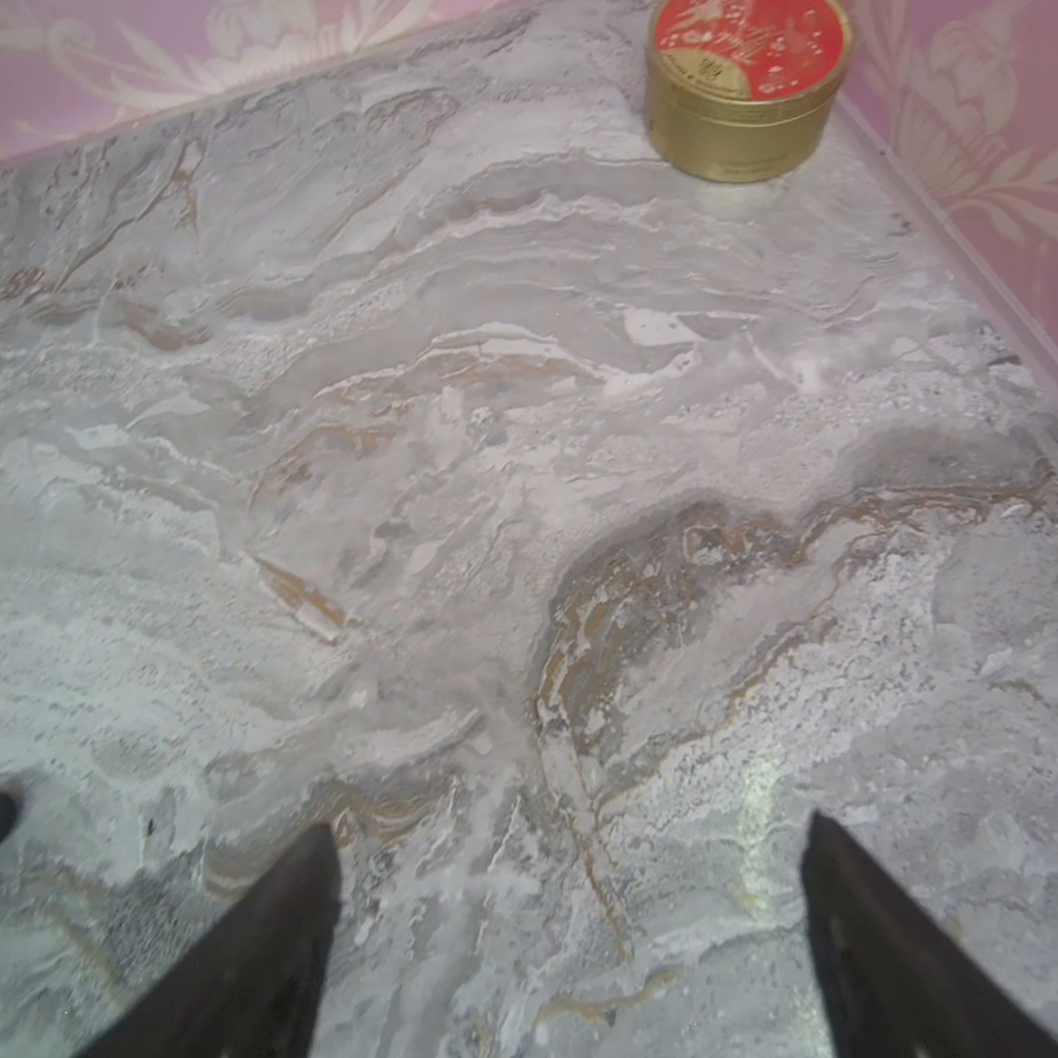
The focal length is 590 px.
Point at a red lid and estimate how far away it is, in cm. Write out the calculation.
Position in the image: (752, 49)
Opposite edges: (657, 50), (845, 50)
Span in the image = 845 - 657 = 188 px
Real span: about 9.5 cm
Distance from the camera = focal length * real span / span in the image = 590 * 9.5 / 188 = 29.8 cm
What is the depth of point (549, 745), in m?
0.215
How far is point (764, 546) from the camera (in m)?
0.239
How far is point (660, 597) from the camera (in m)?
0.233
